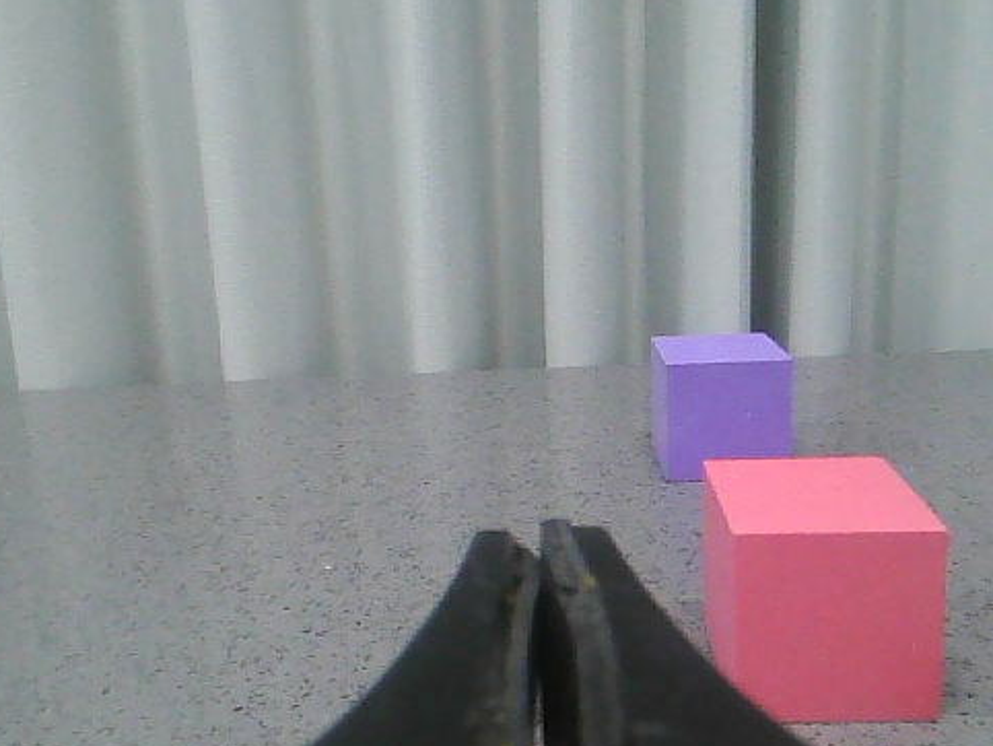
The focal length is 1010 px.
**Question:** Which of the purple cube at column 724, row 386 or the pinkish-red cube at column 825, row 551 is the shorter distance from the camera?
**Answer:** the pinkish-red cube

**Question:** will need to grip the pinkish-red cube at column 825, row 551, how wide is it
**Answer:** ~7.2 cm

